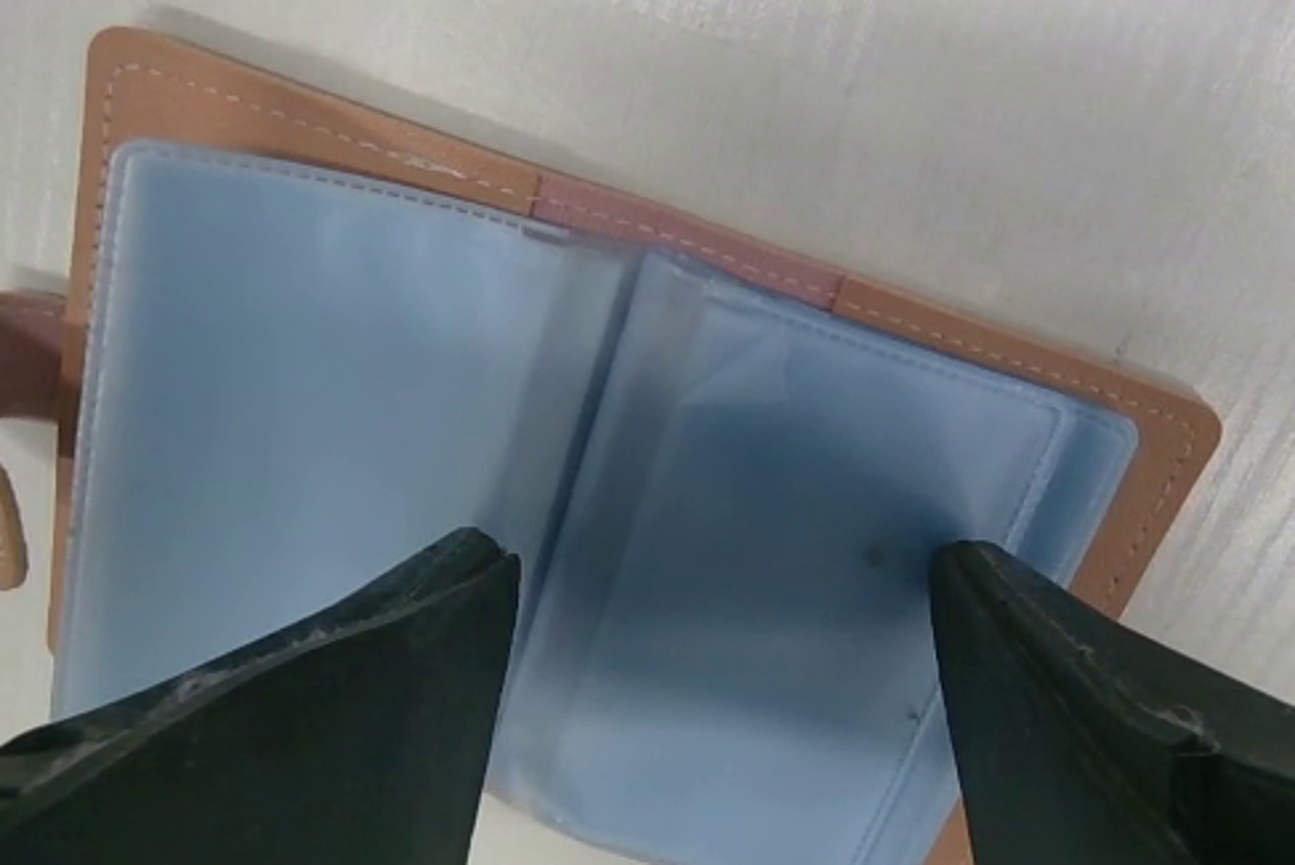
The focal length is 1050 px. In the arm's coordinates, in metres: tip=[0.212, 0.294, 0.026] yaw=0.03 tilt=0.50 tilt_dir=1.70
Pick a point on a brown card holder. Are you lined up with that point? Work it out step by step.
Brown card holder: at (3, 349)
Going straight down, the gripper lands at: (722, 548)
Offset right in the image ≈ -0.102 m
Offset up in the image ≈ 0.028 m
Image right, in the arm's axes = (cos(yaw), sin(yaw)) = (cos(0.03), sin(0.03)) = (1.000, 0.030)
Image up, in the arm's axes = (-sin(yaw), cos(yaw)) = (-0.030, 1.000)
Move = offset right × image right + offset up × image up = -0.102 × (1.000, 0.030) + 0.028 × (-0.030, 1.000) = (-0.103, 0.025) m
New position = tip + move = (0.212, 0.294) + (-0.103, 0.025) = (0.109, 0.319) m
Distance to move = √((-0.103)² + 0.025²) = 0.106 m
Lined up (within 0.02 m)? 0.106 ≥ 0.02, so no
